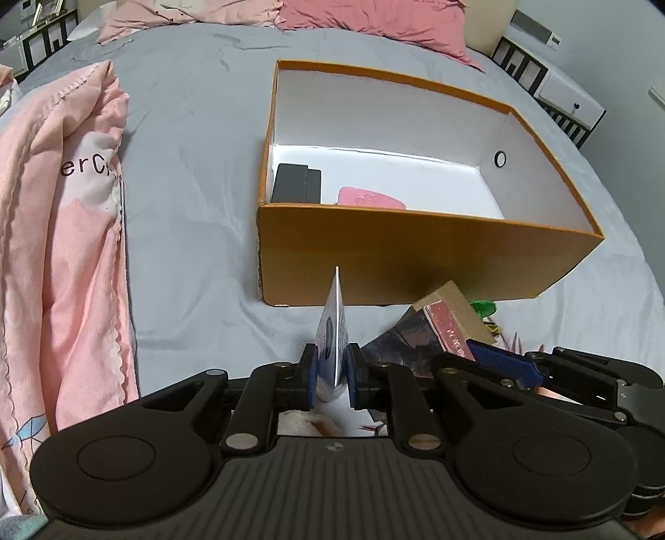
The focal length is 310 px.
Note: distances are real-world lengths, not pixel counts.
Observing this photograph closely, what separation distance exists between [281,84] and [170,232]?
190mm

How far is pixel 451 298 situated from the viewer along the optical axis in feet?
0.679

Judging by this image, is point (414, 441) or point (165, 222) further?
point (165, 222)

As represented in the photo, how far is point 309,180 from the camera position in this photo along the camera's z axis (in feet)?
0.734

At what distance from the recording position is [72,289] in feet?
0.587

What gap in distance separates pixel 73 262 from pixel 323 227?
0.202 m

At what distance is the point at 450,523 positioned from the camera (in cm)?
3.6

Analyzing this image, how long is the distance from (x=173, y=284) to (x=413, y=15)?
1102 millimetres

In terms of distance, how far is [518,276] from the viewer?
0.812ft

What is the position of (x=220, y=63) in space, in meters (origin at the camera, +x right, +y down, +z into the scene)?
(-0.223, -0.422, 0.476)

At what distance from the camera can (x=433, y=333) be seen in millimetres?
175

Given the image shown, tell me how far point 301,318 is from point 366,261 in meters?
0.080

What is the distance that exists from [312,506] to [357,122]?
36.8 cm

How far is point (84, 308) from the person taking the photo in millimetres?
187

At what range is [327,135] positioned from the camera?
0.349 meters

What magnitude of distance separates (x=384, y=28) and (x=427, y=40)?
14.2 cm

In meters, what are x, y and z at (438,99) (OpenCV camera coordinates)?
(0.123, -0.209, 0.306)

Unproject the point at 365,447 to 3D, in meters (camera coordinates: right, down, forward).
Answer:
(0.007, 0.036, 0.059)

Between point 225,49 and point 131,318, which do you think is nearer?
point 131,318

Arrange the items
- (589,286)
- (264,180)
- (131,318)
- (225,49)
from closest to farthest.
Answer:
(264,180) < (131,318) < (589,286) < (225,49)

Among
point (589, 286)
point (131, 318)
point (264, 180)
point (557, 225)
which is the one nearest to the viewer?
point (264, 180)

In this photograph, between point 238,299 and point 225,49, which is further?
point 225,49

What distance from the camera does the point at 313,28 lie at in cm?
68.4
